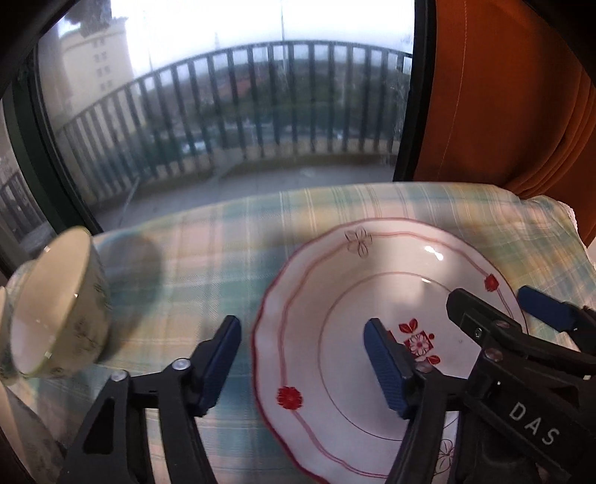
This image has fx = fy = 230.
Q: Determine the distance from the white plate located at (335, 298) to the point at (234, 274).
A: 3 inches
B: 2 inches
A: A: 3 inches
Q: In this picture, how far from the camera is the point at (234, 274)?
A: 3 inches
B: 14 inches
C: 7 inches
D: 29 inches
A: C: 7 inches
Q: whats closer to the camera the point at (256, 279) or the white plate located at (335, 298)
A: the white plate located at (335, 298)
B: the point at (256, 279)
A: A: the white plate located at (335, 298)
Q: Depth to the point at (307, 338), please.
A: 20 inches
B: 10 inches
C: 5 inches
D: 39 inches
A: C: 5 inches
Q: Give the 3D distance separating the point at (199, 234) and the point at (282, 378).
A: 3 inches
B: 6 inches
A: B: 6 inches
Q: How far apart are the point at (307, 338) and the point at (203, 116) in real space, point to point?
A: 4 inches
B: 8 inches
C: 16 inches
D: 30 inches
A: C: 16 inches
